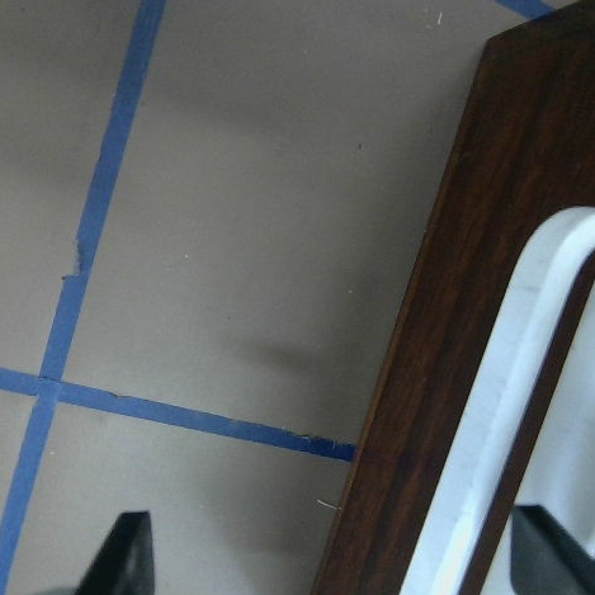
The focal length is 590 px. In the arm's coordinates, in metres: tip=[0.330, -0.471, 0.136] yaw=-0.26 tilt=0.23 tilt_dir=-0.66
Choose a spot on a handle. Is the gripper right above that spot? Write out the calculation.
Handle: pixel (562, 379)
Spot straight below the gripper: (249, 372)
Error right in the picture: about 0.063 m
Error up in the picture: about 0.037 m
Picture right, in the arm's axes = (cos(yaw), sin(yaw)) = (cos(-0.26), sin(-0.26)) = (0.966, -0.257)
Picture up, in the arm's axes = (-sin(yaw), cos(yaw)) = (0.257, 0.966)
Move = error right * picture right + error up * picture up = 0.063 * (0.966, -0.257) + 0.037 * (0.257, 0.966) = (0.070, 0.020) m
Goal = tip + move = (0.330, -0.471) + (0.070, 0.020) = (0.400, -0.451) m
Length of the move = sqrt(0.070^2 + 0.020^2) = 0.073 m
Lined up (within 0.02 m)? 0.073 >= 0.02, so no
